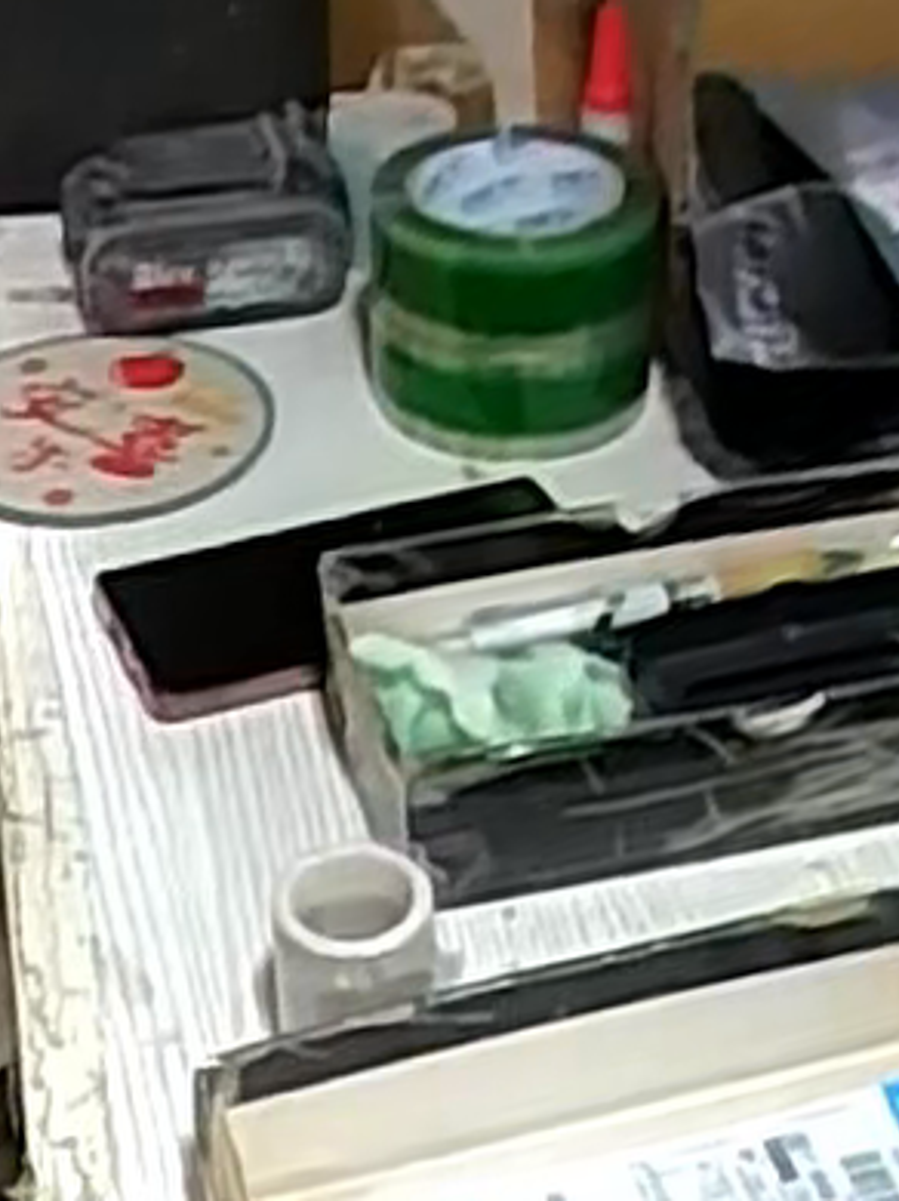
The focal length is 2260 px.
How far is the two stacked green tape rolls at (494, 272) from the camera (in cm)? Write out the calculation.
Endpoints: (511, 125), (511, 460)
Real span ~ 12.8 cm
Apparent span = 460 - 125 = 335 px
Distance from the camera = focal length * real span / apparent span = 2260 * 12.8 / 335 = 86.4 cm
